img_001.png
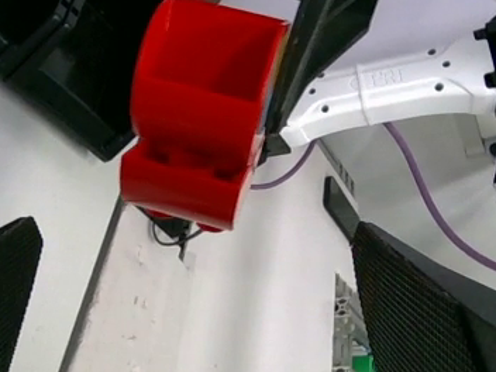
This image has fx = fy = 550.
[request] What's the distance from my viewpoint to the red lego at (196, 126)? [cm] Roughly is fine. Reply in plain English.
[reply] 13 cm, roughly.
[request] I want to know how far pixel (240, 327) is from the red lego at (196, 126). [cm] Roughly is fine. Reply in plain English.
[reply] About 59 cm apart.
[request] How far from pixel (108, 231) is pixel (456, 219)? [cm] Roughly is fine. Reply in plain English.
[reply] The distance is about 100 cm.
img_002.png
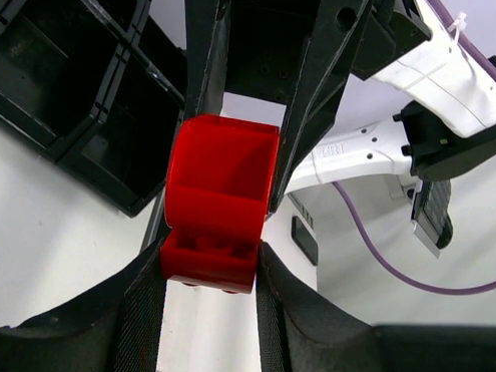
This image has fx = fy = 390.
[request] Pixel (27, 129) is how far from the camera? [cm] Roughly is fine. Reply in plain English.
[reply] Maybe 38 cm.
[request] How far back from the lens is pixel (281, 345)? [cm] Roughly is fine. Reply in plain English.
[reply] 8 cm from the camera.
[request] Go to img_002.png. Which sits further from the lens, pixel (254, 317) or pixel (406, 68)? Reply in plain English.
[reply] Probably pixel (254, 317).
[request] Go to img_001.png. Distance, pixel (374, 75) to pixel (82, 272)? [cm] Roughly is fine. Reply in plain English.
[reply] I get 32 cm.
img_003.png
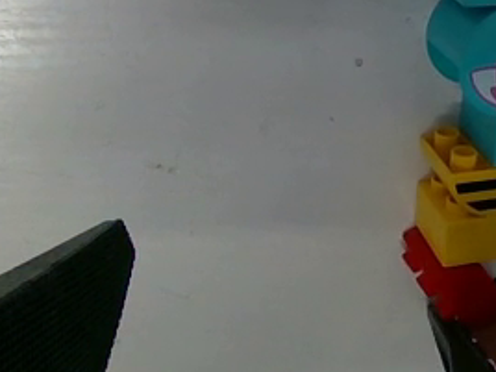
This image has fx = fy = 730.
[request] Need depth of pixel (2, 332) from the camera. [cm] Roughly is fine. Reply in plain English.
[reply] Depth: 10 cm.
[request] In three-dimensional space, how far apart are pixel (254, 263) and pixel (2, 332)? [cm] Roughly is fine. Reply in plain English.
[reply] About 18 cm apart.
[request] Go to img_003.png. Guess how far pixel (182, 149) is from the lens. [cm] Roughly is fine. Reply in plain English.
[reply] It's roughly 25 cm from the lens.
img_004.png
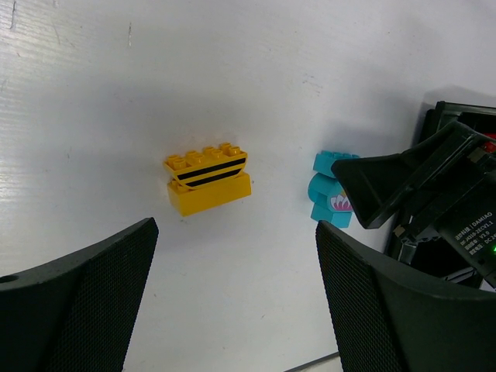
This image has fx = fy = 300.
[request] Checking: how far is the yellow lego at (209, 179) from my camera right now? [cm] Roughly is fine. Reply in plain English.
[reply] I'd estimate 24 cm.
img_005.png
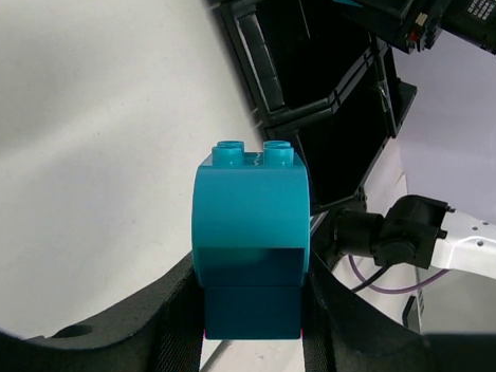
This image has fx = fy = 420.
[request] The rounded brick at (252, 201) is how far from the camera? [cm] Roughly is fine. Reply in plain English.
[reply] The rounded brick at (252, 201) sits about 11 cm away.
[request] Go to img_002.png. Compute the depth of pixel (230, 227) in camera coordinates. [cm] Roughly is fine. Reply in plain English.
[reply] About 12 cm from the camera.
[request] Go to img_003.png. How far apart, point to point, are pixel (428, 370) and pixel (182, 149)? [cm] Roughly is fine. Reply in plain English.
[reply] Estimated: 16 cm.
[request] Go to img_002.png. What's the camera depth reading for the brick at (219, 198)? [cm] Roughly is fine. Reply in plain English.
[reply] It's 12 cm away.
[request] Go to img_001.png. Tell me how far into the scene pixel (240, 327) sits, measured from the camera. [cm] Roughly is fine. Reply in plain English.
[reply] The depth is 68 cm.
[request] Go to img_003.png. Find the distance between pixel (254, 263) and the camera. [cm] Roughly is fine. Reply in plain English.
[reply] It's about 28 cm away.
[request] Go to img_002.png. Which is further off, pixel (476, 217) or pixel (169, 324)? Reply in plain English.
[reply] The more distant is pixel (476, 217).
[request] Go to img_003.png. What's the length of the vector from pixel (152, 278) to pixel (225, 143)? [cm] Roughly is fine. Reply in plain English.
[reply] Somewhere around 6 cm.
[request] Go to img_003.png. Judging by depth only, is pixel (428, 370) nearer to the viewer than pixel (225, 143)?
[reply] No
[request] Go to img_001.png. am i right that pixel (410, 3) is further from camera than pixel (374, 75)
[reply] Yes
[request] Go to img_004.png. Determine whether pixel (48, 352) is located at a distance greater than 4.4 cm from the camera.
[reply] Yes
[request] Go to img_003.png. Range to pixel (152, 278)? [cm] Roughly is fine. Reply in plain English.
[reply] Maybe 28 cm.
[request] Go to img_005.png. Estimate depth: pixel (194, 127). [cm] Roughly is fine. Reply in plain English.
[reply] Roughly 37 cm.
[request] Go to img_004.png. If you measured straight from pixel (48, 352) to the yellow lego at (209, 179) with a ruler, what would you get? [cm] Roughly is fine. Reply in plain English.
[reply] About 17 cm apart.
